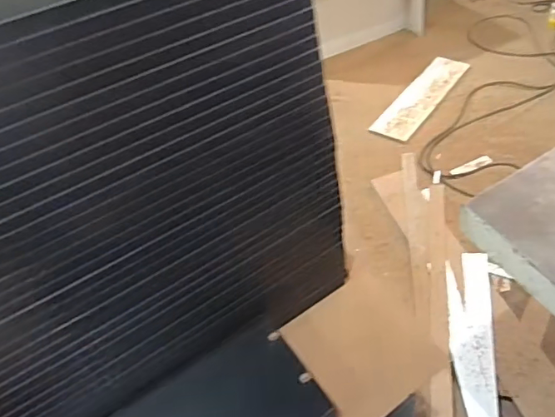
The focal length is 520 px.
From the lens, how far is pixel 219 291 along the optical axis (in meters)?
0.581

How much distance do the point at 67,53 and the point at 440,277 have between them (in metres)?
1.130

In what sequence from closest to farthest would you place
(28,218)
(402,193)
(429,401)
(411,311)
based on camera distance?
(28,218)
(429,401)
(411,311)
(402,193)

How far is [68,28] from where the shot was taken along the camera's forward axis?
13.87 inches

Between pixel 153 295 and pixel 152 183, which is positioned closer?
pixel 152 183

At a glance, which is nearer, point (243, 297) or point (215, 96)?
point (215, 96)

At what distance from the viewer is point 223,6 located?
0.395 m

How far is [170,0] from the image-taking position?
1.225ft

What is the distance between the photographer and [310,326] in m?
0.664

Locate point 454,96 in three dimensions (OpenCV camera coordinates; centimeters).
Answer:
(64.7, -40.8, 181.0)

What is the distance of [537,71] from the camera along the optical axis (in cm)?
184.6

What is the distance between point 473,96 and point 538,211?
4.840 ft

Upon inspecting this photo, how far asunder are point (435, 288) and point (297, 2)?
102.7cm

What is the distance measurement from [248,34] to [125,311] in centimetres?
28.0

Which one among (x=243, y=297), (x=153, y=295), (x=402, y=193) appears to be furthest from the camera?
(x=402, y=193)

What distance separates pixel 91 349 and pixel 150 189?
172 mm

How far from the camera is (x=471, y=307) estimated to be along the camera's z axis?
48.10 inches

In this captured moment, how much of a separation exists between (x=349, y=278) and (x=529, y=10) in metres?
2.014

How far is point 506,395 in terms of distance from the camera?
1.072 metres

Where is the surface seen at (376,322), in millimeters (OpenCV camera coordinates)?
(126, 144, 654)

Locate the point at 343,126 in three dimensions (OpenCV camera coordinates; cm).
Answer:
(22.6, -27.8, 175.1)

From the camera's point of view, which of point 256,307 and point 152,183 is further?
point 256,307

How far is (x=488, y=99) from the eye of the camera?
1.762 meters
